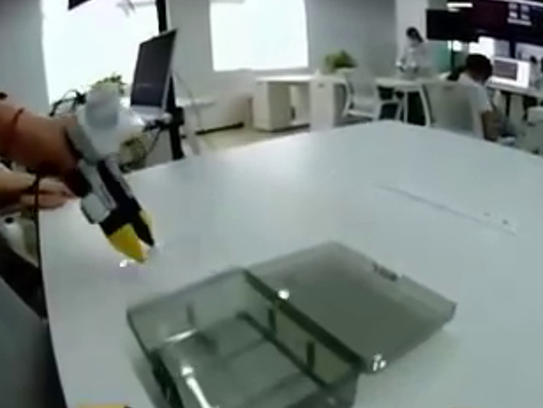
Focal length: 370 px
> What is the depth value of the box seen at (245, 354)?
Roughly 0.291 meters.
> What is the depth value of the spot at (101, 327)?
Roughly 0.333 meters.
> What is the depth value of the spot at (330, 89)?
Roughly 3.909 meters.
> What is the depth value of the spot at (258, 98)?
Roughly 5.103 meters.
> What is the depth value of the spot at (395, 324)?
Roughly 0.278 meters.
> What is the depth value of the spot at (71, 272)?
Roughly 0.442 meters.
